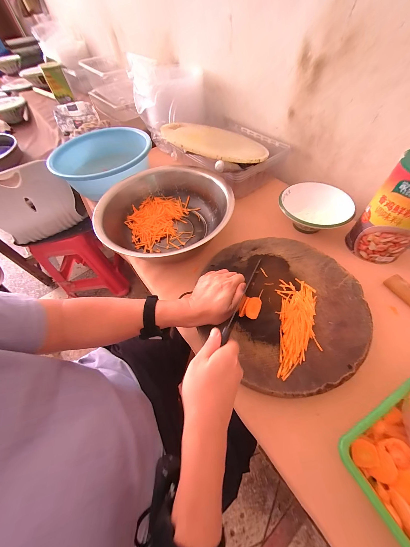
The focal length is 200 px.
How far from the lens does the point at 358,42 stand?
0.442m

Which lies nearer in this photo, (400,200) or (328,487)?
(328,487)

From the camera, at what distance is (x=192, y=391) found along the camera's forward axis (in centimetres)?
24.9

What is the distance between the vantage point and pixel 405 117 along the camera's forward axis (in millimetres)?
446

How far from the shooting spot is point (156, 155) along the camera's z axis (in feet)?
3.089

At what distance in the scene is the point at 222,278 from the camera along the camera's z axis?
400 millimetres

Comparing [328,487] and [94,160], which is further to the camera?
[94,160]

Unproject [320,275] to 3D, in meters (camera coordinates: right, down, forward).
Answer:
(0.266, 0.005, 0.462)

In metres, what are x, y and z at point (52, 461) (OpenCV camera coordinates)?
(-0.172, 0.212, 0.227)

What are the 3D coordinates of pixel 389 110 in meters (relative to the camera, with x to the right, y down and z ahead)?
(0.422, -0.373, 0.461)

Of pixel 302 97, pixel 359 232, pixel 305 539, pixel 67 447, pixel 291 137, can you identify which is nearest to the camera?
pixel 67 447

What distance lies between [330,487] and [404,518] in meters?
0.095

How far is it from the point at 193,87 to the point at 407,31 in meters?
0.558

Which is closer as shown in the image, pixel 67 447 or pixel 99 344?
pixel 67 447

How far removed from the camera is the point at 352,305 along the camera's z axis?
1.363ft

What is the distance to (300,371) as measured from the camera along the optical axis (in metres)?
0.355

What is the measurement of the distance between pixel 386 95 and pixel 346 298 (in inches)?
18.40

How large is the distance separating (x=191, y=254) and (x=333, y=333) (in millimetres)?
367

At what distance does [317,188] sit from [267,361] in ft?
1.656

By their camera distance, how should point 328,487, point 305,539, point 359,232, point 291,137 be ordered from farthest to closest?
point 305,539 → point 291,137 → point 359,232 → point 328,487

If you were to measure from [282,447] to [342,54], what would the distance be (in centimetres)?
85.9

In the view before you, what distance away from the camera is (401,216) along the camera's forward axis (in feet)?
1.347

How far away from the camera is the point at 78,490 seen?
8.75 inches
